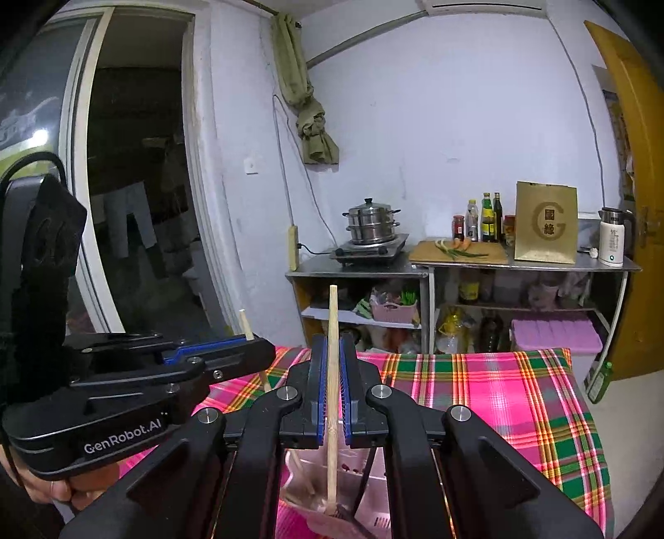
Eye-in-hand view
[request] What's the depth of the spot at pixel (252, 219) in this frame? Give it in cm.
[reply] 115.3
[request] quick check: the spot at pixel (366, 322) or the spot at pixel (347, 483) closer to cam?
[reply] spot at pixel (347, 483)
[request] If I'm looking through this camera, how far away is the spot at pixel (335, 144)? Give it in cm.
[reply] 146.1
[request] At what distance from the camera does the spot at pixel (365, 74) appear? Give it in cm.
[reply] 118.6
[request] Can you tell how far the spot at pixel (273, 125) is from the camera? Give it in cm.
[reply] 120.0
[request] If I'm looking through this camera, how far away is the spot at pixel (250, 176)? Give it in cm.
[reply] 112.4
